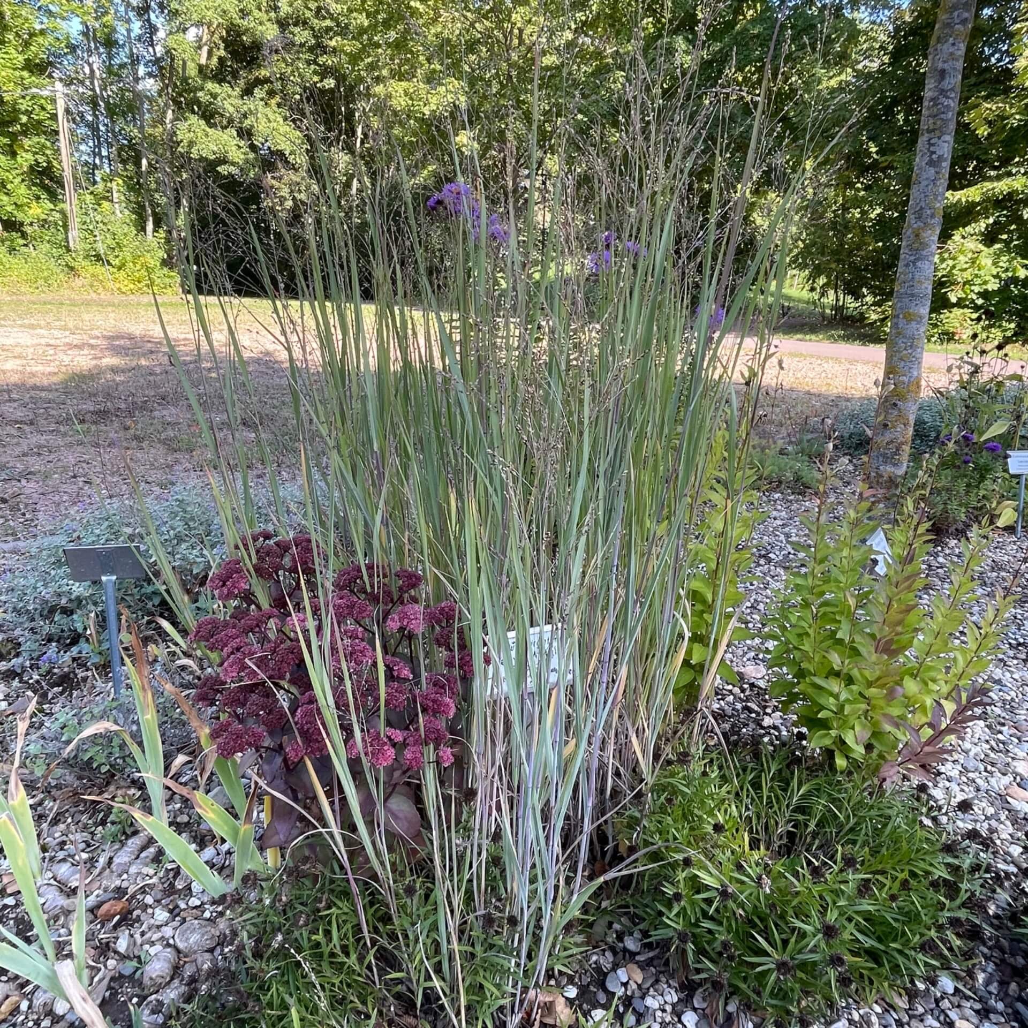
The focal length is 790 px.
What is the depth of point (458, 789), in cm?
123.5
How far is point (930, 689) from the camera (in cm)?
129.9
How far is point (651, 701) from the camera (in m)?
1.34
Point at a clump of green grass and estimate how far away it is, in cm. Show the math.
Pixel: (799, 882)
Opposite edges: (626, 826), (975, 928)
Span in pixels = sqrt((975 - 626)**2 + (928 - 826)**2) = 364 px
Physical span ~ 54.9 cm
Distance = focal length * physical span / span in pixels = 790 * 54.9 / 364 = 119.2 cm
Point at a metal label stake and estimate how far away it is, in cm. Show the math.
Pixel: (108, 577)
Opposite edges: (100, 546), (120, 694)
Span in pixels = sqrt((120 - 100)**2 + (694 - 546)**2) = 149 px
Physical span ~ 27.9 cm
Distance = focal length * physical span / span in pixels = 790 * 27.9 / 149 = 147.9 cm
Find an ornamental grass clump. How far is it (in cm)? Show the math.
Pixel: (492, 514)
Opposite edges: (413, 975), (636, 111)
Span in pixels = sqrt((636 - 413)**2 + (975 - 111)**2) = 892 px
Physical span ~ 132.4 cm
Distance = focal length * physical span / span in pixels = 790 * 132.4 / 892 = 117.3 cm
